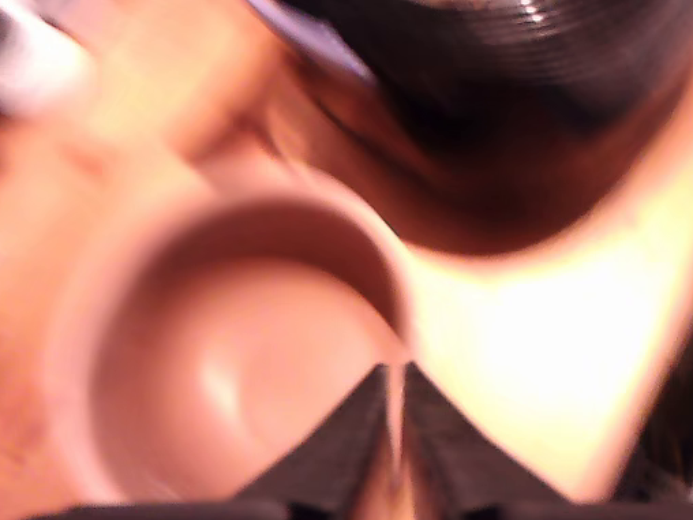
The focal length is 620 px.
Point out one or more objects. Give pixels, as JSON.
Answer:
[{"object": "dark cooker", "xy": [583, 63]}]

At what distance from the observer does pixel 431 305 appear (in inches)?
14.40

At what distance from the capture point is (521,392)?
0.345m

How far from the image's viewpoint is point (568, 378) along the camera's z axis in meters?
0.343

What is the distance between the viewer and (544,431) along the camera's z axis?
0.337 meters

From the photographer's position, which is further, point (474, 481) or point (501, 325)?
point (501, 325)

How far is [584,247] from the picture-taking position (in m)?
0.365

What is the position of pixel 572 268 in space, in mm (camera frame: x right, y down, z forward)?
(134, 5, 362)

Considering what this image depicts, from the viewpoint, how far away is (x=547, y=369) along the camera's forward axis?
346mm

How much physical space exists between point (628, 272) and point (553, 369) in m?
0.073

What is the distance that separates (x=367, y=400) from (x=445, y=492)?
31 millimetres

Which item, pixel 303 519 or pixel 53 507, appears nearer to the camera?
pixel 303 519

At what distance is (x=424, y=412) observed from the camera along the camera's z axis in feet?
0.349

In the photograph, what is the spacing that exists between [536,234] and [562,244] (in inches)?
0.65

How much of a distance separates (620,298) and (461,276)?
90mm

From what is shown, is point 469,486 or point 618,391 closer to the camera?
point 469,486

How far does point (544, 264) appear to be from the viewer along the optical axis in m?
0.367

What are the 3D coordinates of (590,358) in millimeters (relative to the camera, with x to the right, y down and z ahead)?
(136, 55, 345)
